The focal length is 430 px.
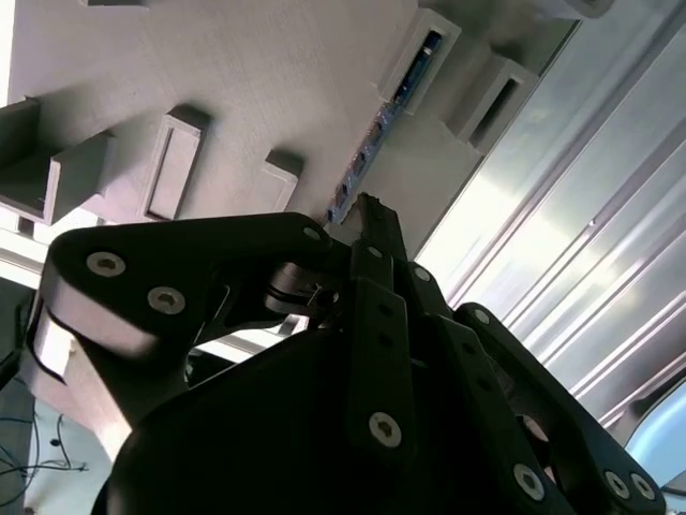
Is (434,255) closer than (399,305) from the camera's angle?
No

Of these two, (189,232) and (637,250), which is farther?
(637,250)

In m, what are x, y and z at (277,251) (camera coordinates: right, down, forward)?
(-0.016, -0.001, 0.105)

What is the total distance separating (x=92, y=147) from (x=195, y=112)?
1.89 inches

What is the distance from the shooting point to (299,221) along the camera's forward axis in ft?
0.402

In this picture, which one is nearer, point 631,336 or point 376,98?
point 376,98

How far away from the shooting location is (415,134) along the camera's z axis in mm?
198

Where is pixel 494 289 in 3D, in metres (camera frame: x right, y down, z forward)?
(0.089, 0.020, 0.247)

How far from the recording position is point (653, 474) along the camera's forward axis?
26.9 centimetres

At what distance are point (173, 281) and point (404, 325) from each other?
0.163ft

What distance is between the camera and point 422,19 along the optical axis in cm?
15.2

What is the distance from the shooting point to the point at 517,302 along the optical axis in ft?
0.824

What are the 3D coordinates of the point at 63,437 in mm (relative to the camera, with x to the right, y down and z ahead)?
(-1001, 660, 1512)

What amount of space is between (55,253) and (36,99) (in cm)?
16.6

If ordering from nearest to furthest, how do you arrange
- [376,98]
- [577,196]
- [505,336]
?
[505,336] < [376,98] < [577,196]

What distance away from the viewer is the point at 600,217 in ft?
0.726

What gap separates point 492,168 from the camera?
210 mm

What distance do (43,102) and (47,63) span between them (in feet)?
0.060

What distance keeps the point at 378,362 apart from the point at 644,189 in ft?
0.669

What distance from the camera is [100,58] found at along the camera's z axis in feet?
0.601

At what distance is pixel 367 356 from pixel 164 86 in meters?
0.166

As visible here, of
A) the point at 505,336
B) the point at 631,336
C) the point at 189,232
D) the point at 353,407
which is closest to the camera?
the point at 353,407

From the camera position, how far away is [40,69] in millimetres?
186
